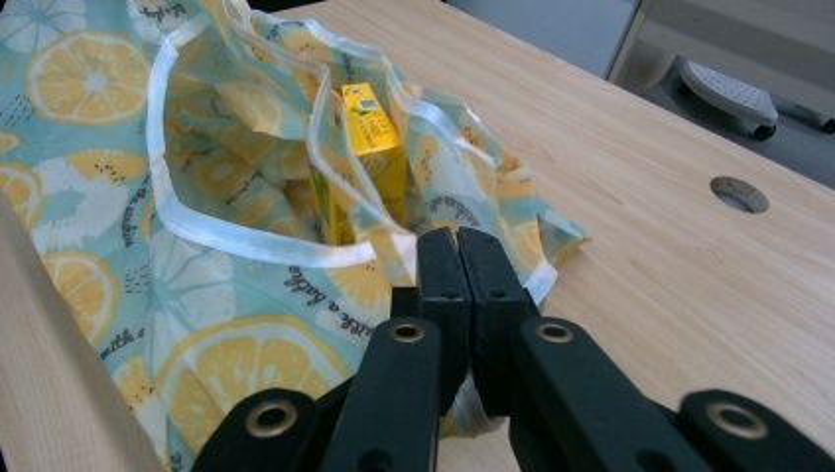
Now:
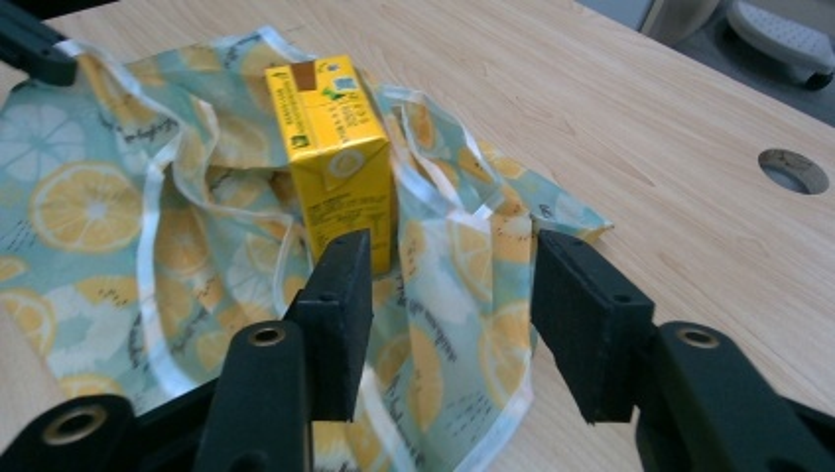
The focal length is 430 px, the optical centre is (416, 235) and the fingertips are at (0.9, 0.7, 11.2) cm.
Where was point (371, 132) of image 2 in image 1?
[392, 141]
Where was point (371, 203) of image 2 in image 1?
[388, 204]
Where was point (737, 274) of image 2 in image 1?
[697, 277]
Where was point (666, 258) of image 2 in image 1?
[637, 264]
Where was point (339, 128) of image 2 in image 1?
[367, 137]
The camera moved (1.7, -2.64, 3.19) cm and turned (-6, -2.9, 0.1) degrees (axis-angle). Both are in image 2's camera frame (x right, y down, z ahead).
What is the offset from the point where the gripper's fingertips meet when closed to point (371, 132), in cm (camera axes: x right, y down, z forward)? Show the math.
In image 1: (392, 141)
Lens distortion: small
Without the rotation = (392, 141) rotated by (6, 2.9, -0.1) degrees = (413, 93)
Parallax in x = 413 - 371 = 42 px
Pixels from centre = 413 - 416 = -3 px
Depth = (focal length * move right - pixels from centre * move ahead) / parallax = (430 * 1.7 - (-3) * 3.19) / 42 = (731 - (-9.57)) / 42 = 740.57 / 42 = 17.6 cm
Right of the camera = (x - centre x) * depth / focal length = (371 - 416) * 17.6 / 430 = -1.8 cm
Down from the camera = (y - centre y) * depth / focal length = (132 - 235) * 17.6 / 430 = -4.2 cm
Offset = (right, down, depth) - fingertips = (-1.8, -4.2, 17.6) - (0.9, 0.7, 11.2) = (-2.7, -4.9, 6.4) cm
Between the fingers? no
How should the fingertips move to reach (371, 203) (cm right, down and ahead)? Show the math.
In image 1: (388, 204)
Lens distortion: small
Without the rotation = (388, 204) rotated by (6, 2.9, -0.1) degrees = (410, 158)
Parallax in y = 158 - 203 = -45 px
Pixels from centre = 158 - 235 = -77 px
Depth = (focal length * move down - pixels from centre * move ahead) / parallax = (430 * (-2.64) - (-77) * 3.19) / (-45) = (-1135.2 - (-245.63)) / (-45) = -889.57 / (-45) = 19.8 cm
Right of the camera = (x - centre x) * depth / focal length = (371 - 416) * 19.8 / 430 = -2.1 cm
Down from the camera = (y - centre y) * depth / focal length = (203 - 235) * 19.8 / 430 = -1.5 cm
Offset = (right, down, depth) - fingertips = (-2.1, -1.5, 19.8) - (0.9, 0.7, 11.2) = (-3.0, -2.2, 8.6) cm
Between the fingers? no
